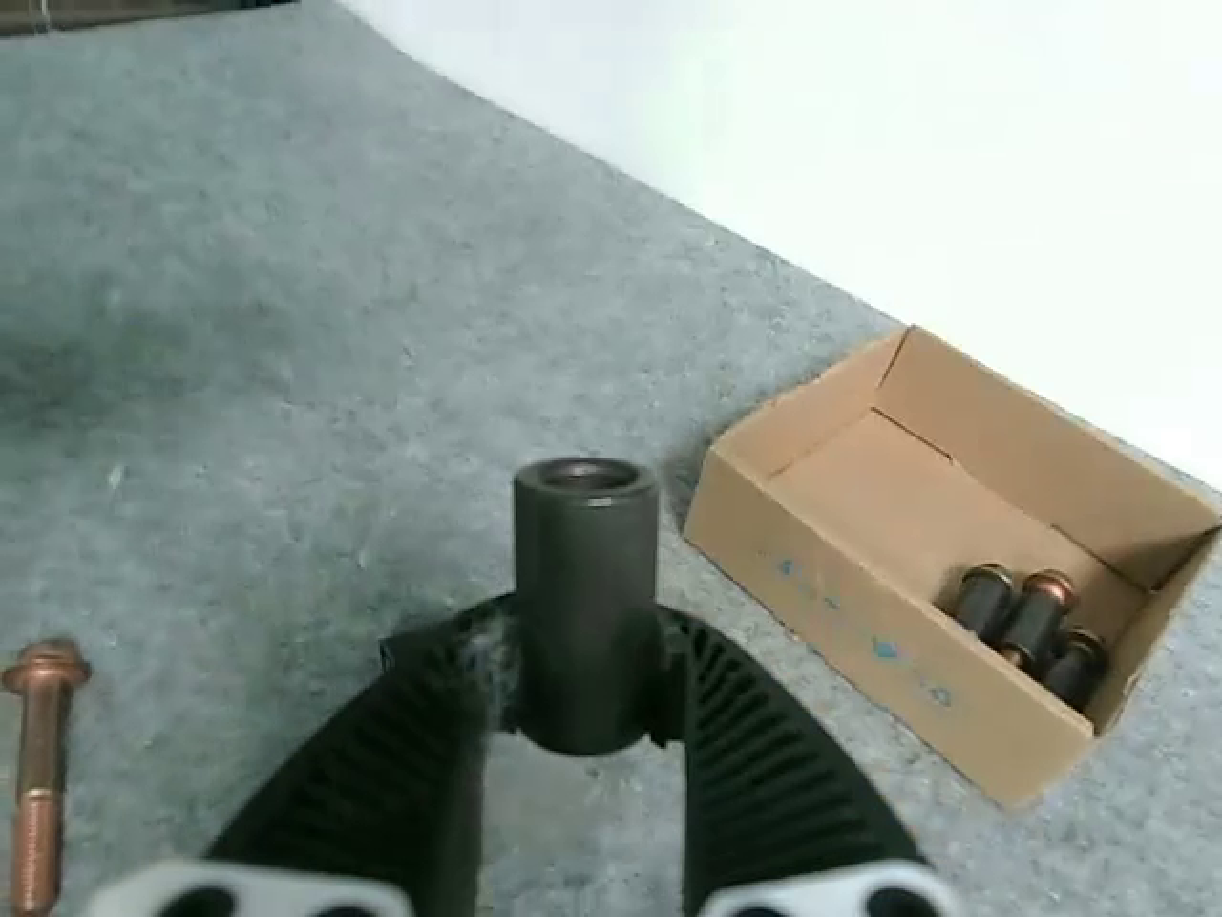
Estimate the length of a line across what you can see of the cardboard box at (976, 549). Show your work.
Actual size ≈ 15.7 cm
Edge pixels: (784, 394), (1137, 680)
Size in pixels = √((1137 - 784)² + (680 - 394)²) = 454 px
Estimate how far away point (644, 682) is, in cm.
11.9
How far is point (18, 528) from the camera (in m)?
0.293
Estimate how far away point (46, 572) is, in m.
0.283
